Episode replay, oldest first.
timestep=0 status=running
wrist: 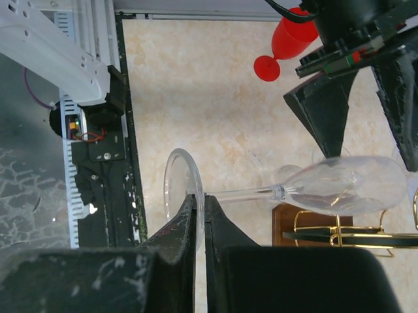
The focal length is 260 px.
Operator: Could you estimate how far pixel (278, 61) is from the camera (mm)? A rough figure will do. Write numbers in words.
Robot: six hundred eighty-two millimetres
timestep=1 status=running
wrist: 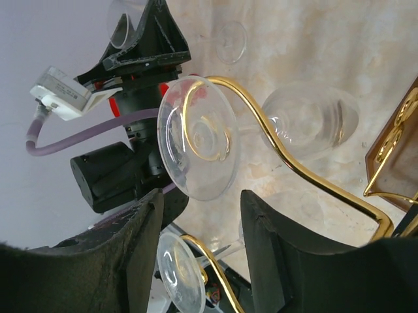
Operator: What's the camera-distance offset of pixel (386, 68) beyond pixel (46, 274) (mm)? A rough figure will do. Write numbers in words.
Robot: two hundred fifty-two millimetres
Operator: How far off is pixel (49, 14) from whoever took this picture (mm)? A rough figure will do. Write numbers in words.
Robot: four hundred eighty-seven millimetres
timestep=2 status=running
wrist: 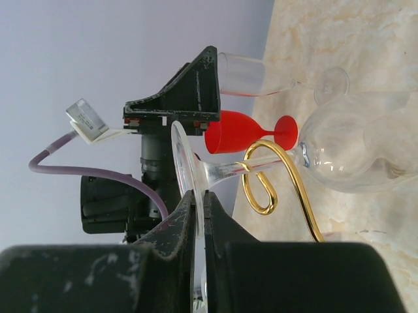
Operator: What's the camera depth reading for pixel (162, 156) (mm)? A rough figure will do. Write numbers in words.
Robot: three hundred ten millimetres
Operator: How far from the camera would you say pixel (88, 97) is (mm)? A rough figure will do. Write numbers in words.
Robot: five hundred sixty-four millimetres
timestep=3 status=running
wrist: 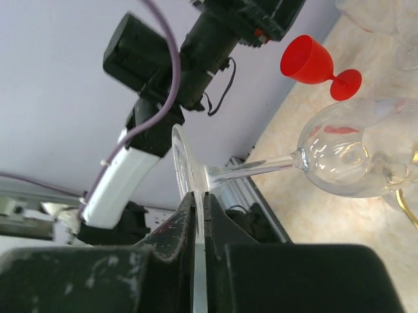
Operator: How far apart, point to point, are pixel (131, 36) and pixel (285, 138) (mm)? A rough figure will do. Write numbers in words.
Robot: five hundred thirty-one millimetres
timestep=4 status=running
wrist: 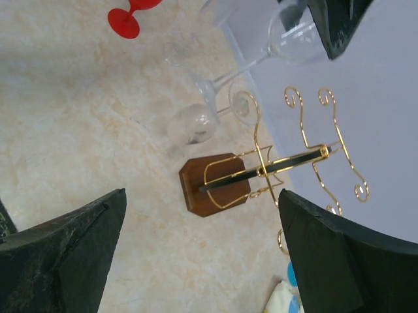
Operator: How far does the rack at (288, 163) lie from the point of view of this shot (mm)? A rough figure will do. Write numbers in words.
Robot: three hundred ninety millimetres
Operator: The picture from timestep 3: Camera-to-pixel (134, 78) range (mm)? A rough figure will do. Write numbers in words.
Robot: three hundred five millimetres
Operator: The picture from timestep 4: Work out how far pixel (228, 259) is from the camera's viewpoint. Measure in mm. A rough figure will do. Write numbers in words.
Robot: six hundred eleven millimetres
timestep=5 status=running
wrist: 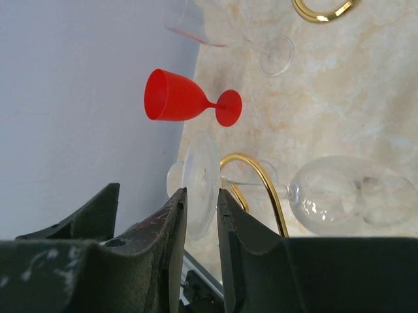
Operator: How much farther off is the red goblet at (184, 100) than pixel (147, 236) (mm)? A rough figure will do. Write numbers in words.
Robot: three hundred twenty-nine millimetres
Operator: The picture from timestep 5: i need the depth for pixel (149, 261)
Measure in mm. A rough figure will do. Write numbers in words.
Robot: fifty-four millimetres
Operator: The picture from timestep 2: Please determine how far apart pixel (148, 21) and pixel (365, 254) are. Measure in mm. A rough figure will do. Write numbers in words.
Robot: six hundred twenty-one millimetres
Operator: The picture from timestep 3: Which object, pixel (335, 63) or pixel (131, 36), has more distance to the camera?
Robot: pixel (335, 63)
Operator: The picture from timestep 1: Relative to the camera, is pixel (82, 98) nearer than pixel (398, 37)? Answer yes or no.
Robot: yes
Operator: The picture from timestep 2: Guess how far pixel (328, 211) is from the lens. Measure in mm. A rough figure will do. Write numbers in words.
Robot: four hundred thirty-four millimetres
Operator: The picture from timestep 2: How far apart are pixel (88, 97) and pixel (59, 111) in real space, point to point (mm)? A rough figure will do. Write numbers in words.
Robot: sixty-nine millimetres
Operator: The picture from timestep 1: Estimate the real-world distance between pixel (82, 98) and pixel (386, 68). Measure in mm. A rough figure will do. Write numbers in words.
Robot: three hundred thirty-five millimetres
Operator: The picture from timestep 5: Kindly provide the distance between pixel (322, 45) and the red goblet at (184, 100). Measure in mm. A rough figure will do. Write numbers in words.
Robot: two hundred twenty-five millimetres
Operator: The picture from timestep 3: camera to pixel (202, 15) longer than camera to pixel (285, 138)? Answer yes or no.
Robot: no
